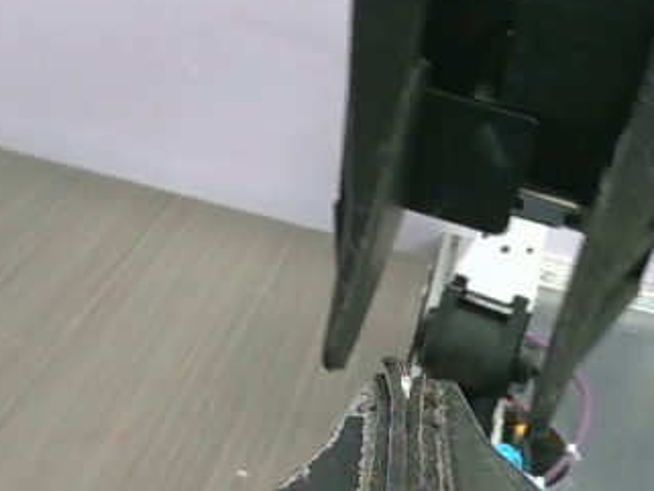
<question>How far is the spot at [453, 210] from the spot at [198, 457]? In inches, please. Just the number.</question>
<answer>16.1</answer>
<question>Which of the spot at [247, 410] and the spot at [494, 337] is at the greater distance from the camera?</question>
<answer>spot at [247, 410]</answer>
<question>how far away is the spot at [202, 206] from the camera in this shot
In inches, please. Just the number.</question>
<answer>35.8</answer>
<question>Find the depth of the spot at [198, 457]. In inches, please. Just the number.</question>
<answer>24.0</answer>
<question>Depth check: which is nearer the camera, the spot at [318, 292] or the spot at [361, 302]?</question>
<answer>spot at [361, 302]</answer>
